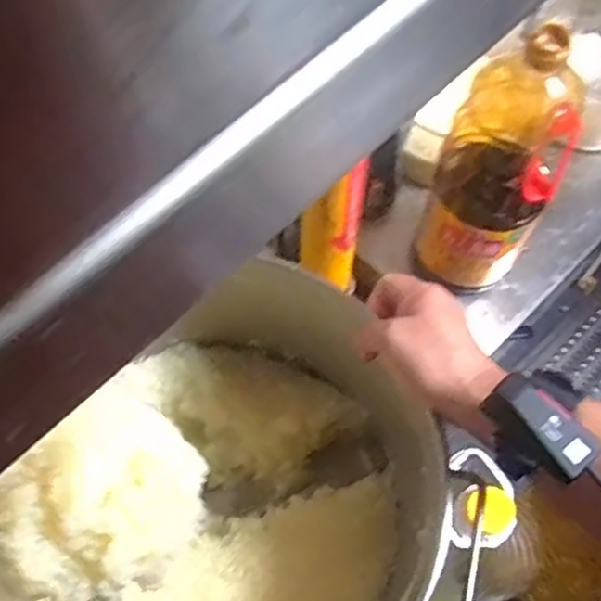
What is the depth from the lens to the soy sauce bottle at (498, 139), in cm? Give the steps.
Opposite edges: (558, 20), (447, 288)
True span across the view: about 27.1 cm
Span in pixels = sqrt((558 - 447)^2 + (288 - 20)^2) = 290 px
Focal length: about 700 px
Depth = focal length * true span / span in pixels = 700 * 27.1 / 290 = 65.4 cm
